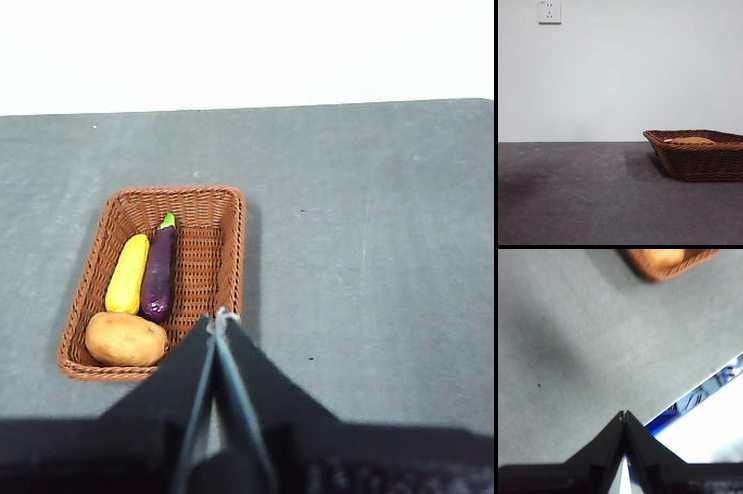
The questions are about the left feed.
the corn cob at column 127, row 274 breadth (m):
0.037
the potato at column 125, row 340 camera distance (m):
0.513
